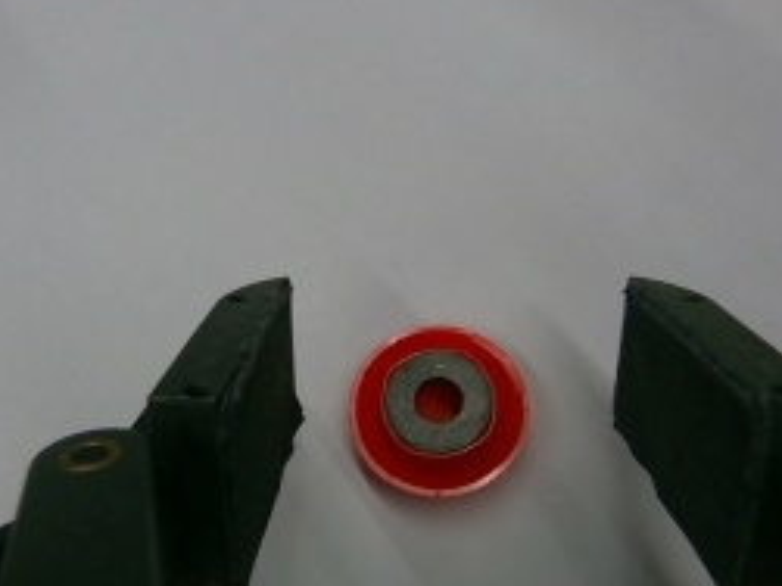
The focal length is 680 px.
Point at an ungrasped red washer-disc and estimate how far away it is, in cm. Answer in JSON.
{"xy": [440, 409], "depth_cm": 11.3}
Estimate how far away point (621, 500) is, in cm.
10.5
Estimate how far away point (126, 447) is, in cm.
6.4
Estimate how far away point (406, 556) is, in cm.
10.3
